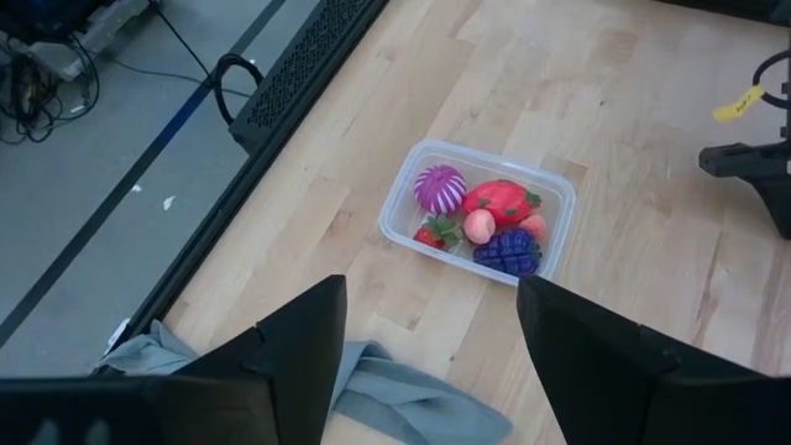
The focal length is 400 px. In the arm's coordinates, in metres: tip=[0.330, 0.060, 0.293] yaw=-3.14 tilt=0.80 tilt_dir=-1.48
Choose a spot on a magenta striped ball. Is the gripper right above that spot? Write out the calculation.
Magenta striped ball: pixel (440, 187)
Spot straight below the gripper: (441, 381)
Error right in the picture: about 0.008 m
Error up in the picture: about 0.185 m
Picture right, in the arm's axes = (cos(yaw), sin(yaw)) = (cos(-3.14), sin(-3.14)) = (-1.000, -0.002)
Picture up, in the arm's axes = (-sin(yaw), cos(yaw)) = (0.002, -1.000)
Move = error right * picture right + error up * picture up = 0.008 * (-1.000, -0.002) + 0.185 * (0.002, -1.000) = (-0.008, -0.185) m
New position = tip + move = (0.330, 0.060) + (-0.008, -0.185) = (0.322, -0.125) m
Distance to move = sqrt((-0.008)^2 + (-0.185)^2) = 0.185 m
Lined up (within 0.02 m)? 0.185 >= 0.02, so no
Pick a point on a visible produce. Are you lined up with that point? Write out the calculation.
Visible produce: pixel (498, 197)
Spot straight below the gripper: (441, 381)
Error right in the picture: about 0.064 m
Error up in the picture: about 0.167 m
Picture right, in the arm's axes = (cos(yaw), sin(yaw)) = (cos(-3.14), sin(-3.14)) = (-1.000, -0.002)
Picture up, in the arm's axes = (-sin(yaw), cos(yaw)) = (0.002, -1.000)
Move = error right * picture right + error up * picture up = 0.064 * (-1.000, -0.002) + 0.167 * (0.002, -1.000) = (-0.064, -0.167) m
New position = tip + move = (0.330, 0.060) + (-0.064, -0.167) = (0.266, -0.107) m
Distance to move = sqrt((-0.064)^2 + (-0.167)^2) = 0.179 m
Lined up (within 0.02 m)? 0.179 >= 0.02, so no
